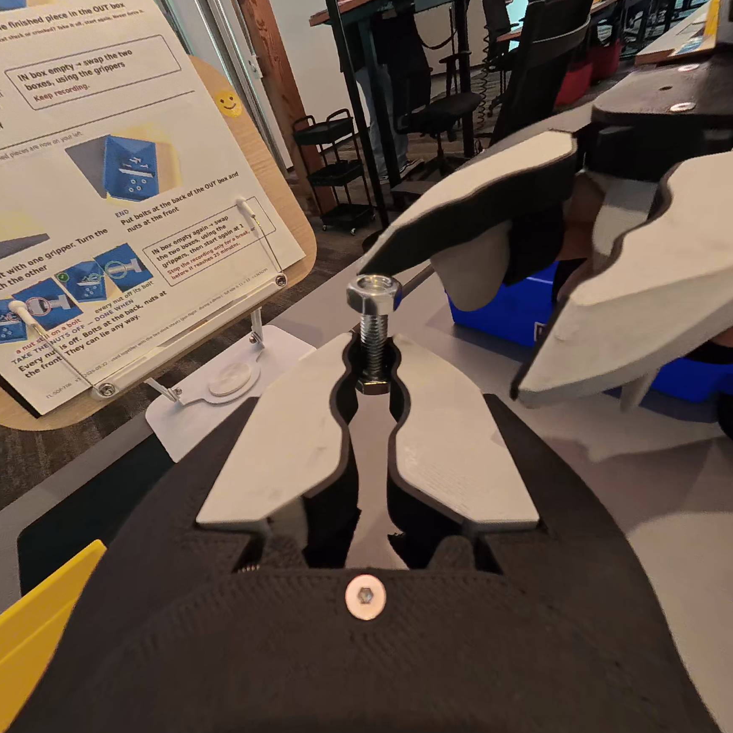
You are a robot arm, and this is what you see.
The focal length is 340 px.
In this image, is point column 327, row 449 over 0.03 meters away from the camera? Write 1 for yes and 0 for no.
1

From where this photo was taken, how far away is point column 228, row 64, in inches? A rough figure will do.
I'd say 144 inches.

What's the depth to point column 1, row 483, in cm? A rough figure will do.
It's about 163 centimeters away.

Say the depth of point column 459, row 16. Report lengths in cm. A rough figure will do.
235 centimeters, roughly.

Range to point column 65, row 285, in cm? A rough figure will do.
I'd estimate 30 centimeters.

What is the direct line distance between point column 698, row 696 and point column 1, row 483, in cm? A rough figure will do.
I get 238 centimeters.

